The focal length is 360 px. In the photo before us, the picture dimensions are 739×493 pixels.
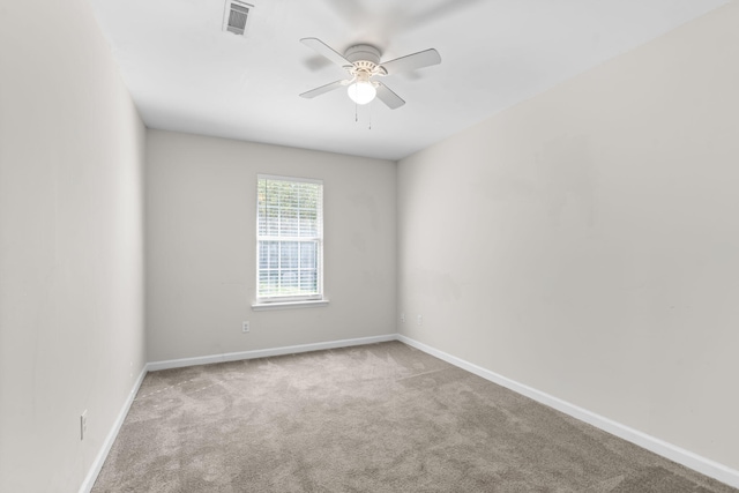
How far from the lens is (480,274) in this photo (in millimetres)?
3701

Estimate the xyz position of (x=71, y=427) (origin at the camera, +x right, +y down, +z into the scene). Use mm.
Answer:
(-1378, 837, 1675)

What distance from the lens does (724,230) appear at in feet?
6.56

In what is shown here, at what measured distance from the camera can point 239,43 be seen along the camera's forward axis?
2.32 meters

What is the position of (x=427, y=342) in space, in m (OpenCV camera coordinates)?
(0.73, 1.19, 4.52)

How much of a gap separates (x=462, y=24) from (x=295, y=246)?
315cm

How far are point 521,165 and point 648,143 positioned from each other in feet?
3.33

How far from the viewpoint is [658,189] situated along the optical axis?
2.29 m

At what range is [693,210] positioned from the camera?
6.97ft

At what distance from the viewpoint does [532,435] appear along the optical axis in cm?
249

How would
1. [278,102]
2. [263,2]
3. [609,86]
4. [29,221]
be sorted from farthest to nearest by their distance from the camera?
[278,102]
[609,86]
[263,2]
[29,221]

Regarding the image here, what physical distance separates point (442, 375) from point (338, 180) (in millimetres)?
2723

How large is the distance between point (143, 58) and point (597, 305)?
364cm

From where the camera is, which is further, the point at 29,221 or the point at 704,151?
the point at 704,151

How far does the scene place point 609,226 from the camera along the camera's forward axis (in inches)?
101

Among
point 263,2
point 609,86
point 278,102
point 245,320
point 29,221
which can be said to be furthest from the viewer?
point 245,320

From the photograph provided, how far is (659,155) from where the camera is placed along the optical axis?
7.49ft

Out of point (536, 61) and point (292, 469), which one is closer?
point (292, 469)

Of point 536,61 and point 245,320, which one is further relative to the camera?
point 245,320

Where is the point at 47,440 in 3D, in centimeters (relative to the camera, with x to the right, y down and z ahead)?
(-126, 76, 143)

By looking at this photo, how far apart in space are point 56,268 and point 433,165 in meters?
3.76

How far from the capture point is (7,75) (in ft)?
3.80

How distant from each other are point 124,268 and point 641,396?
3.75 m
